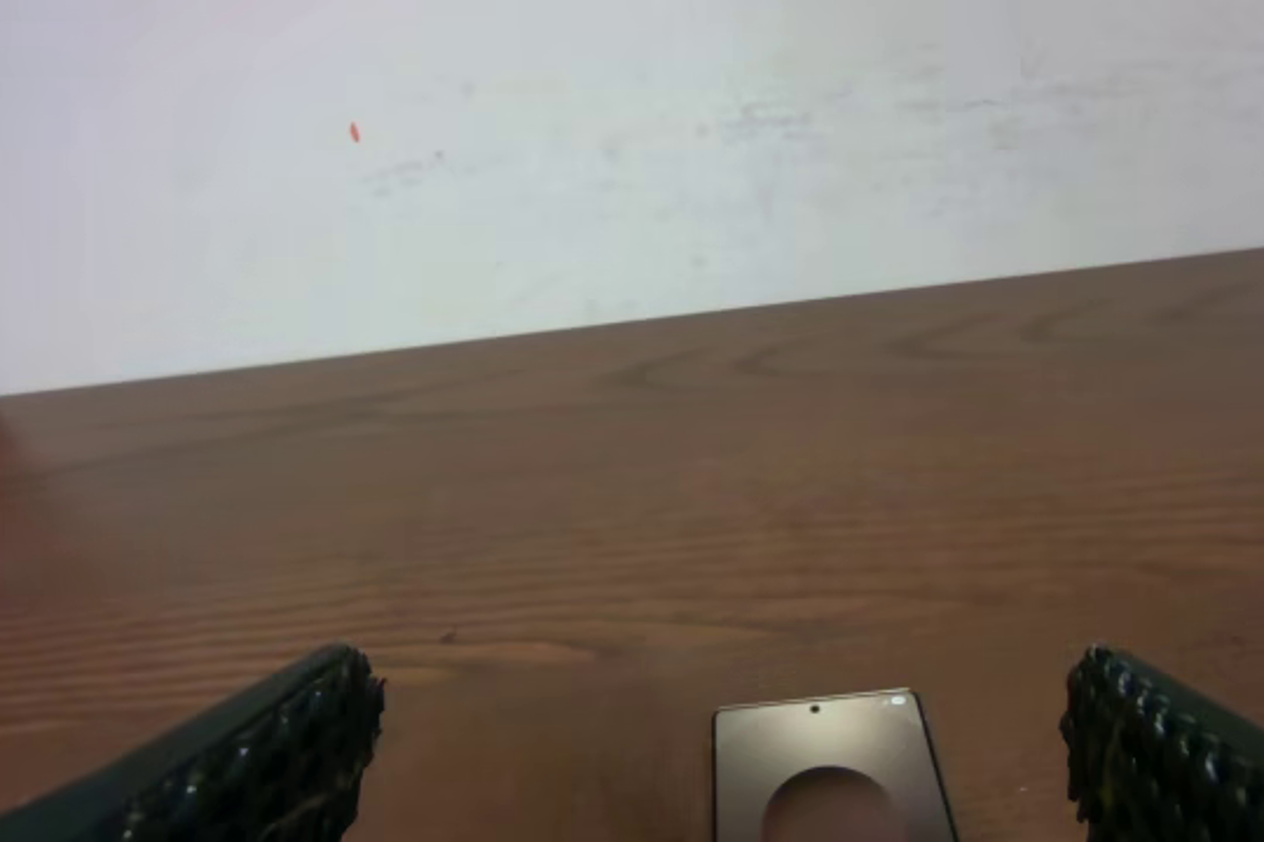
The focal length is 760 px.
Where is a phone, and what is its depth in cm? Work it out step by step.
Location: (822, 761)
Opposite edges: (715, 765), (937, 765)
Apparent size = 937 - 715 = 222 px
Physical size: about 7.4 cm
Distance = focal length * physical size / apparent size = 760 * 7.4 / 222 = 25.3 cm
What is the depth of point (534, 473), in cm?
43.2
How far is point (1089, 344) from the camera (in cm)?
50.2
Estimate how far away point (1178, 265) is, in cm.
60.4
